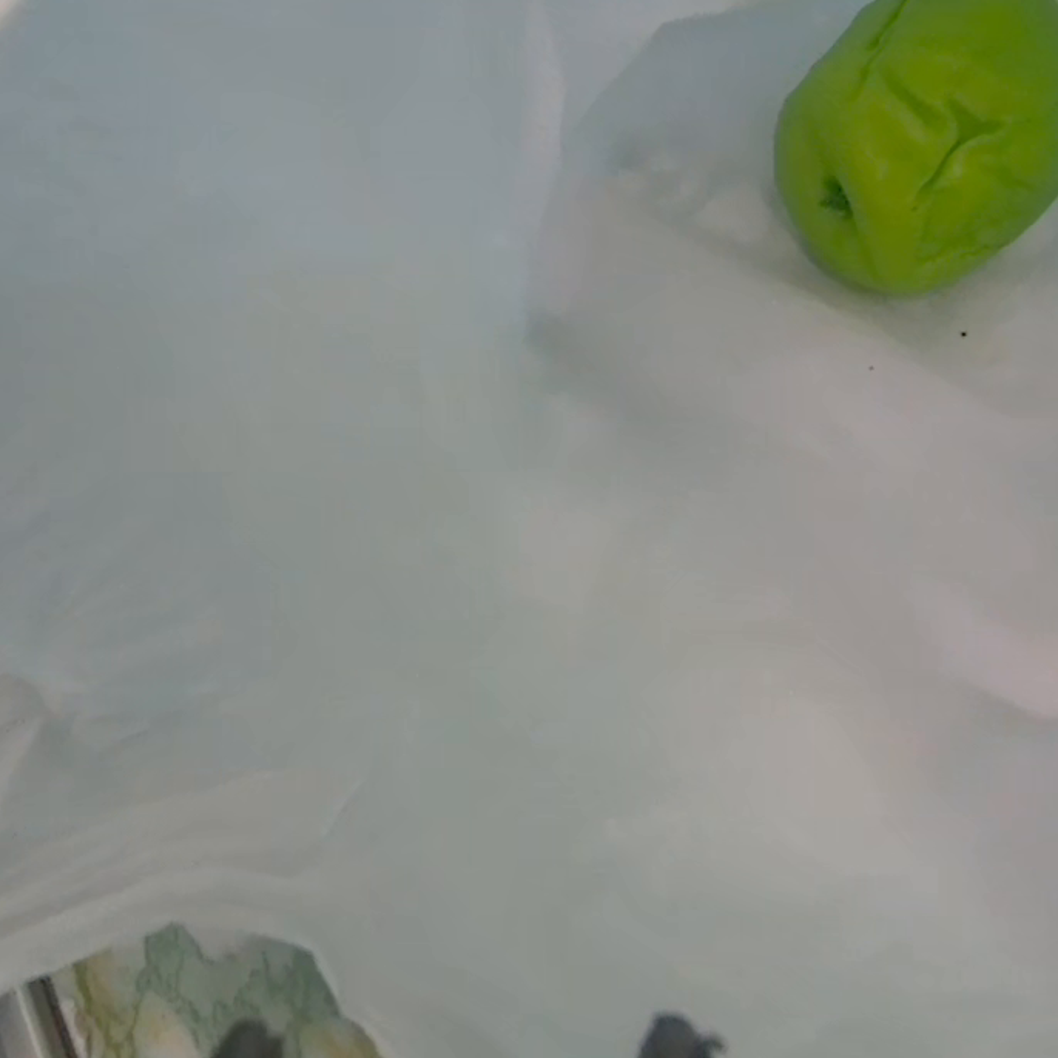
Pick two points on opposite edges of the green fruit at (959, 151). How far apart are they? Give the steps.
Physical span ≈ 6.5 cm
Opposite edges: (842, 34), (1031, 223)
Apparent span = √((1031 - 842)² + (223 - 34)²) = 267 px
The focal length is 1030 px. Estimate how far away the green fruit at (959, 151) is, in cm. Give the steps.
Distance from the camera = focal length × physical span / apparent span = 1030 × 6.5 / 267 = 25.1 cm
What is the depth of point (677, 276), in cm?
30.4
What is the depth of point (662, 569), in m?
0.256
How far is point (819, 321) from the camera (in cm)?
29.2
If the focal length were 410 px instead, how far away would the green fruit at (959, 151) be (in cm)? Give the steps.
Distance from the camera = focal length × physical span / apparent span = 410 × 6.5 / 267 = 10.0 cm
